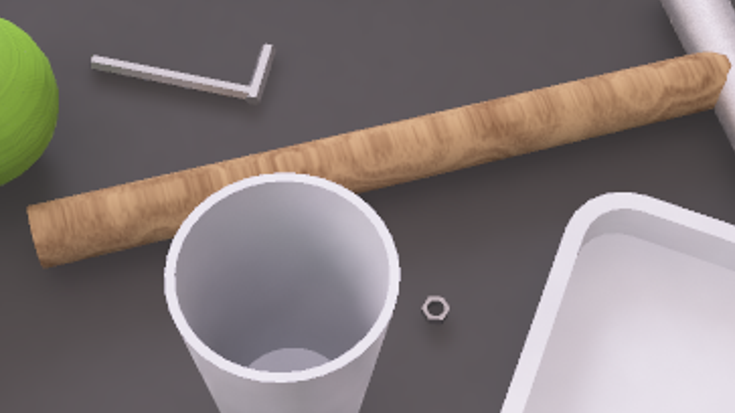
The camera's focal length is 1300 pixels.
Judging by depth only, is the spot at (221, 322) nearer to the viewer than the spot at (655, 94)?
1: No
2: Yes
2
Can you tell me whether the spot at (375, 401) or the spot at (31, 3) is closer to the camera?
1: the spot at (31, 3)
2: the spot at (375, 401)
2
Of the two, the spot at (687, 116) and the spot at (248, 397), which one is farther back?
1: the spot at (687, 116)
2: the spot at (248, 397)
1
